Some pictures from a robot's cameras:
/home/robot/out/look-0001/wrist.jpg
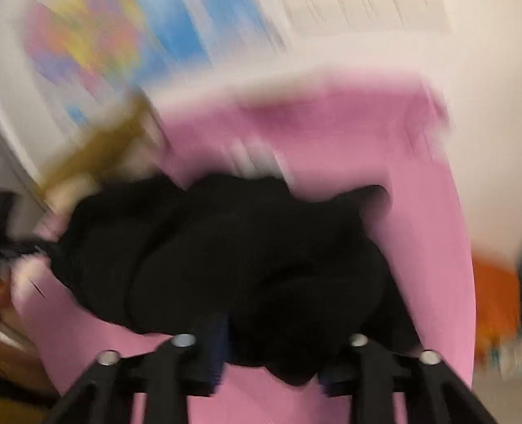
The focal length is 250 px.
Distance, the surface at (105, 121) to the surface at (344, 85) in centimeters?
51.7

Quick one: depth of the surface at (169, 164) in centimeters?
54.2

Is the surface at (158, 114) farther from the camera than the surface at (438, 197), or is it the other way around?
surface at (158, 114)

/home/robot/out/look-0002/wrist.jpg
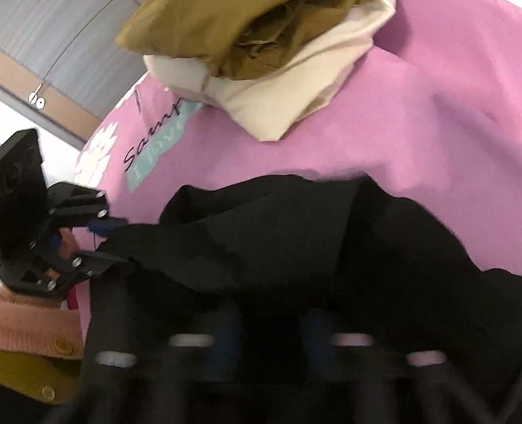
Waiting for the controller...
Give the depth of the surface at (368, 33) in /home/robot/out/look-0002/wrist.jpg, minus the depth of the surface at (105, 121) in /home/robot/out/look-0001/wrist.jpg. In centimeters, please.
-33.9

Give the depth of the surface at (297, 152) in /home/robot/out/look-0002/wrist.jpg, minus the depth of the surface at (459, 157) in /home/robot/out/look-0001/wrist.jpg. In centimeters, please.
-16.6

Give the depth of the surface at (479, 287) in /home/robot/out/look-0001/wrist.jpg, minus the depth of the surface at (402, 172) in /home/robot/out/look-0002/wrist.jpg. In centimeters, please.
25.9

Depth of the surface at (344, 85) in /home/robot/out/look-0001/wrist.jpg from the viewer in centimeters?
36.2

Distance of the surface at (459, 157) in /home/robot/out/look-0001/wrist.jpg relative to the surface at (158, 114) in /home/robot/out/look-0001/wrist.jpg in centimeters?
66.5

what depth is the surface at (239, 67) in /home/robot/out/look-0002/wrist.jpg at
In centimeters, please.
16.1

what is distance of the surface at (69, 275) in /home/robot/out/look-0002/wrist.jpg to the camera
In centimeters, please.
14.6

